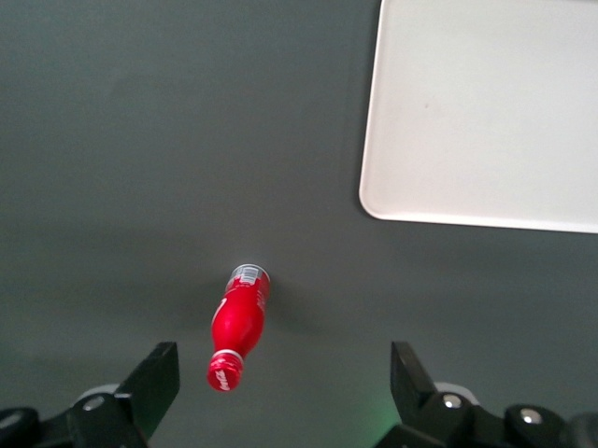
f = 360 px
Operator: What's the camera depth reading for the coke bottle at pixel (239, 322)?
Robot: Roughly 357 millimeters.
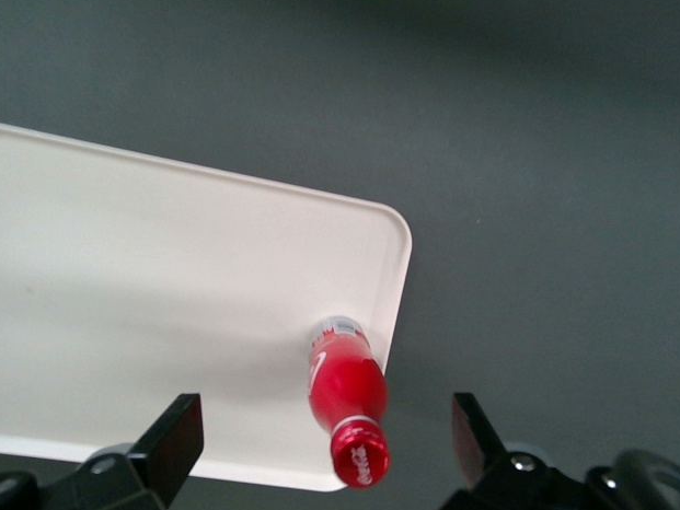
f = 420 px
Operator: What's the camera depth reading for the spot at pixel (27, 16)?
Robot: Roughly 316 millimeters.
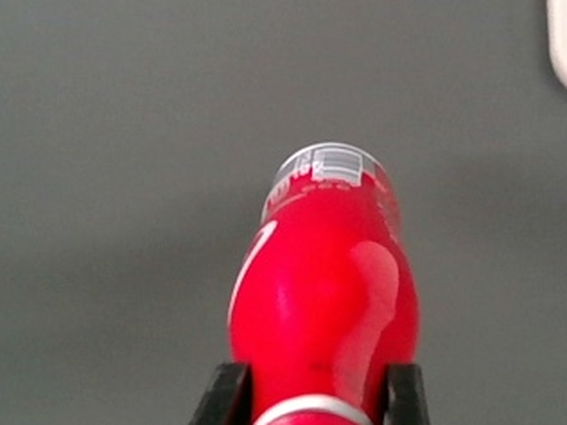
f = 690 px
Operator: What's the camera depth reading for the bottle at pixel (320, 303)?
Robot: Roughly 170 millimeters.
